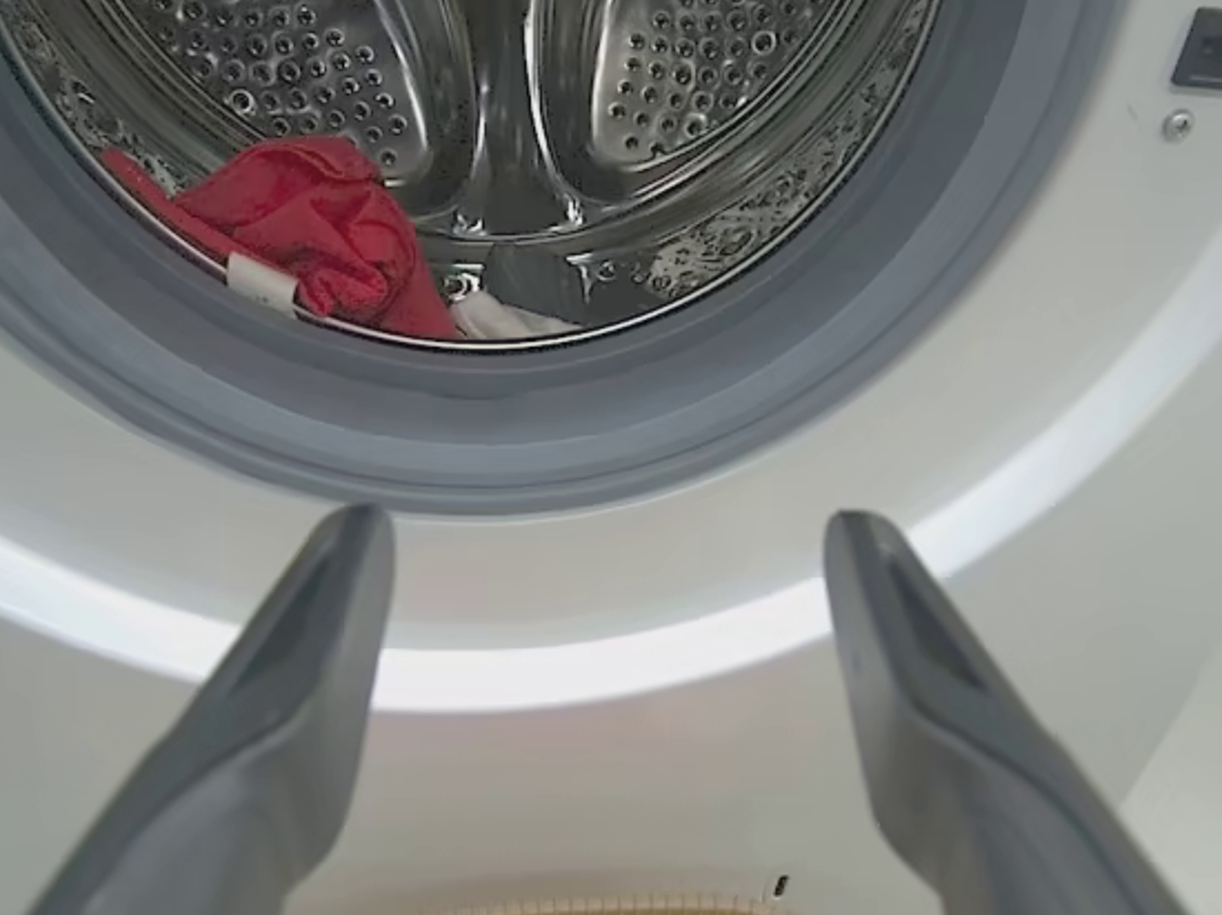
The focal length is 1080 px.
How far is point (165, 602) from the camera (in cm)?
35.7
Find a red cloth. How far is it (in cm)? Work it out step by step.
Location: (298, 207)
Edges: (269, 260), (337, 138)
Apparent size = √((337 − 269)² + (260 − 138)²) = 140 px
True size ≈ 5.1 cm
Depth = focal length × true size / apparent size = 1080 × 5.1 / 140 = 39.3 cm
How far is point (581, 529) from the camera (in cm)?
36.0
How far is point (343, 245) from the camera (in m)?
0.382
